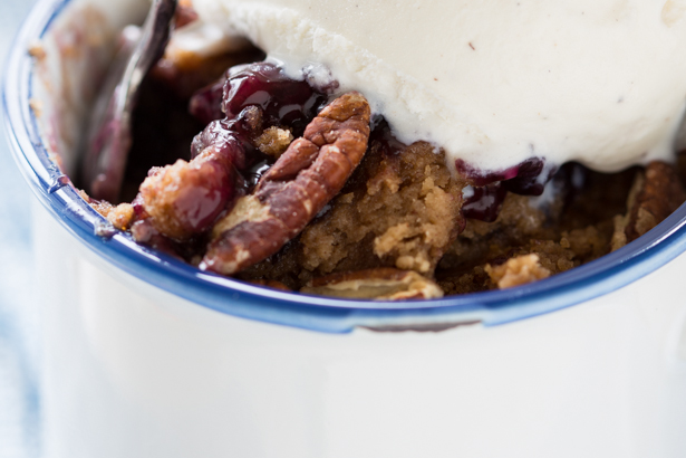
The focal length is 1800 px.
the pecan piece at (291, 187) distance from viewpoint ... 19.7 centimeters
